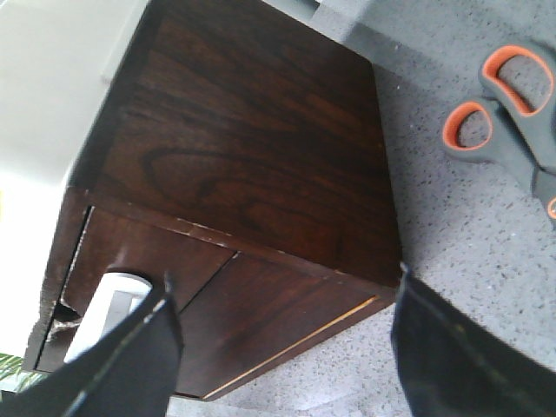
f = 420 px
the scissors @ x=519, y=142 lateral displacement:
12.7 centimetres right.
TCP to the scissors @ x=519, y=142 along tool axis:
12.1 centimetres.
